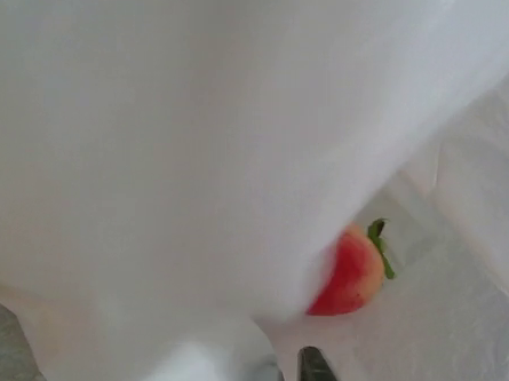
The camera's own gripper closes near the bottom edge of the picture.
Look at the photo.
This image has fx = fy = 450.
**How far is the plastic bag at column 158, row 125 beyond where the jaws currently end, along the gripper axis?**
Around 0.074 m to go.

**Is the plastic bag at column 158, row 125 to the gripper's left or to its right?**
Looks like left.

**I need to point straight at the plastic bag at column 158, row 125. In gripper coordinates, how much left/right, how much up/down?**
Go 0.041 m to the left and 0.033 m up.

